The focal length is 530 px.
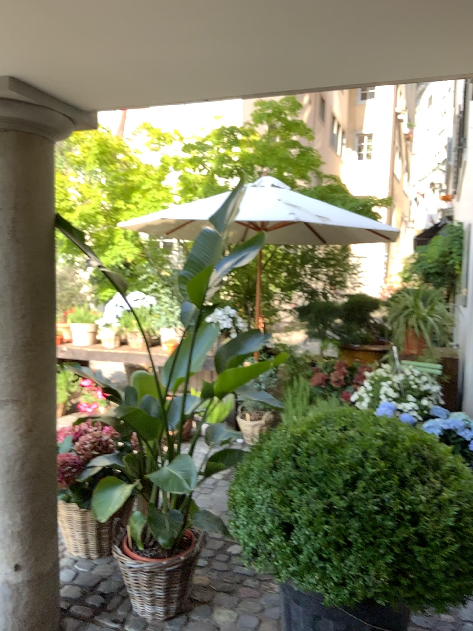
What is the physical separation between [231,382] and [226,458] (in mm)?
374

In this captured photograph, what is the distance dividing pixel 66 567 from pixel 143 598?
1.96ft

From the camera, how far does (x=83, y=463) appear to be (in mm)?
2570

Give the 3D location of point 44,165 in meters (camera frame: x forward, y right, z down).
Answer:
(2.07, -0.76, -0.58)

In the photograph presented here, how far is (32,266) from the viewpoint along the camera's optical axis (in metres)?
2.03

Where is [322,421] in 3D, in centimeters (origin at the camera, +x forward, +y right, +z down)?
(204, 33, 42)

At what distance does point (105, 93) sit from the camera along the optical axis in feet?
6.20

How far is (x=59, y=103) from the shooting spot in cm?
200

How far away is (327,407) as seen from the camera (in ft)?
7.20

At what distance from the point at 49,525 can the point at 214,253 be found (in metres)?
1.34

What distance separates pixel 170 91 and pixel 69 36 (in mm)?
430

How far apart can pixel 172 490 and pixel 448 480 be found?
107 centimetres

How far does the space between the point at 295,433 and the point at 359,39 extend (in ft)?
4.24

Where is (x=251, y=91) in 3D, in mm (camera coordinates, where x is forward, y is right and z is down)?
(1755, 46, -740)

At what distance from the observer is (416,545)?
1637 millimetres

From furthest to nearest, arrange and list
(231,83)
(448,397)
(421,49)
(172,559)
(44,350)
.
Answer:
(448,397) > (172,559) > (44,350) > (231,83) > (421,49)

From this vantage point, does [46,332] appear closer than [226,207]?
Yes

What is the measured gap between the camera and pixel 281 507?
1.76 meters

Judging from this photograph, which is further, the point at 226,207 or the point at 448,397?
the point at 448,397

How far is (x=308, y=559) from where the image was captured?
1.71 meters

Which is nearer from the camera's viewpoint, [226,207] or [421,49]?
[421,49]

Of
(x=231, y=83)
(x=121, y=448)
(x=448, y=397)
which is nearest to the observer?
(x=231, y=83)

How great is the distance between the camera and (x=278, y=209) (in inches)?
143
